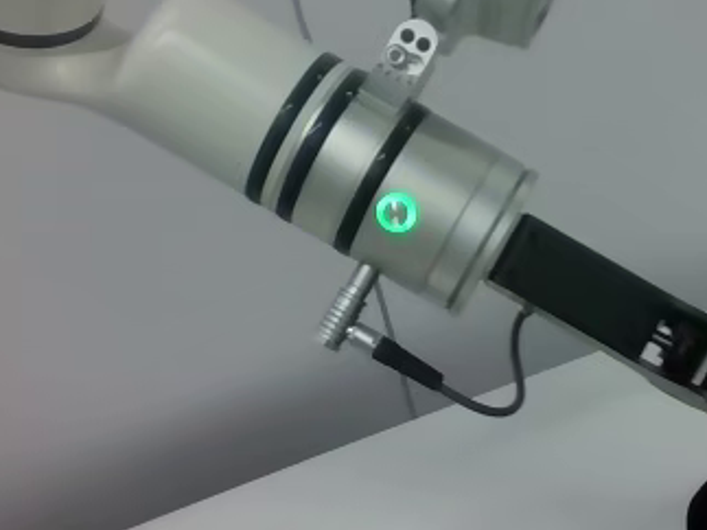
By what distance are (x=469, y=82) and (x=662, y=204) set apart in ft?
0.508

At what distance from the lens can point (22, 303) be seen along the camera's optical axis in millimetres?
763

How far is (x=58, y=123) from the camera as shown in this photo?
0.744 m

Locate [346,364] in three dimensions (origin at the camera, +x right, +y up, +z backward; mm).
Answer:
(-4, -61, -819)

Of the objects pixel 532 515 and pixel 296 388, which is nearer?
pixel 532 515

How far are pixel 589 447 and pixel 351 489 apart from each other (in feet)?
0.424

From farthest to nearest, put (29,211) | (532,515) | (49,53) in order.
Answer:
(29,211) > (532,515) > (49,53)

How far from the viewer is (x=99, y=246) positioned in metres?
0.766

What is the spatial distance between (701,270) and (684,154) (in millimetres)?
80

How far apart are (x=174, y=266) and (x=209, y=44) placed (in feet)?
1.158

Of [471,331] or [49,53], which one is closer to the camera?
[49,53]

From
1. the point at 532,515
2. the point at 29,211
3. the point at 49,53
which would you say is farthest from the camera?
the point at 29,211

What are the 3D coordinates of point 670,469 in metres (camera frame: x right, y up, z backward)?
(0.151, -0.098, -0.630)

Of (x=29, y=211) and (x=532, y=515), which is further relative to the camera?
(x=29, y=211)

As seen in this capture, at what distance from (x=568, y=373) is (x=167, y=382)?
0.235 m

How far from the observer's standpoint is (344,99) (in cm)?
43.7

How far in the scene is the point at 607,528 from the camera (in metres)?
0.596

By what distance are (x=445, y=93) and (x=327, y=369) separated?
7.20 inches

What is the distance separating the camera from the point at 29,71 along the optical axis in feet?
1.478

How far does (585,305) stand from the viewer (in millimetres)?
453

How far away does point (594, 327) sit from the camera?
0.455 meters

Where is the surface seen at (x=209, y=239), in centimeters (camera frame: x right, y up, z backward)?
(-8.4, 1.5, -78.0)

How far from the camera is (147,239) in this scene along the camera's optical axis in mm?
772
